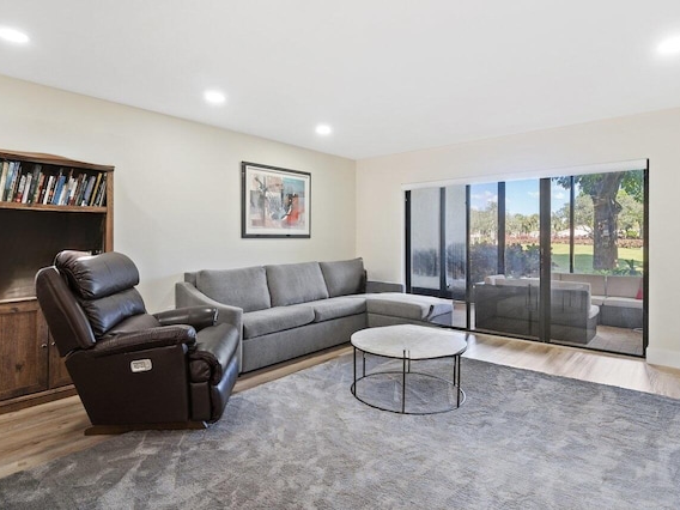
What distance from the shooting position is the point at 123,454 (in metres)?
2.28

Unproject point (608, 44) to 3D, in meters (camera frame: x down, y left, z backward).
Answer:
(-1.32, -1.69, -2.63)

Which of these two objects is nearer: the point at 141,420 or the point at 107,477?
the point at 107,477

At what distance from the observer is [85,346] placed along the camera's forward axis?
2.41 meters

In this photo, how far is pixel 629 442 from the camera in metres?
2.45

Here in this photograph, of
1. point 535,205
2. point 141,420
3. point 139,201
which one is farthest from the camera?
point 535,205

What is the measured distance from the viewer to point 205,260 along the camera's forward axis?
14.5ft

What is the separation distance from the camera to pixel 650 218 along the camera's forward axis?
4.08 meters

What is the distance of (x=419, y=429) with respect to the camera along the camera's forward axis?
2.61 m

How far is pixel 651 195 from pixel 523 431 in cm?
292

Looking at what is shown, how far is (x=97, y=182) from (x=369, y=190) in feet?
12.6

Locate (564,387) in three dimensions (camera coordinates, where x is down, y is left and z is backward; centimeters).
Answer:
(106, -179, -334)

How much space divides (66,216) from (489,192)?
4511 millimetres

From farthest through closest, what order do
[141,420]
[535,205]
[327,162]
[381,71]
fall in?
[327,162] > [535,205] > [381,71] > [141,420]

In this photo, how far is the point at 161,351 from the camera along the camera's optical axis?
97.0 inches

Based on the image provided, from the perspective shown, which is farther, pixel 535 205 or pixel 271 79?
pixel 535 205

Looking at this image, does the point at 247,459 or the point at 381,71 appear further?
the point at 381,71

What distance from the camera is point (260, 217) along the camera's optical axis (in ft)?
16.3

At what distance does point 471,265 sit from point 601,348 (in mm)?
1655

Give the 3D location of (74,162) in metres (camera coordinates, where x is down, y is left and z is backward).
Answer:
(-0.71, 2.03, -3.14)

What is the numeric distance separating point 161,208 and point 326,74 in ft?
6.82

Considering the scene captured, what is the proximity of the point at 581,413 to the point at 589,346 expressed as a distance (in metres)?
1.98

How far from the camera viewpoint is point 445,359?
13.6ft
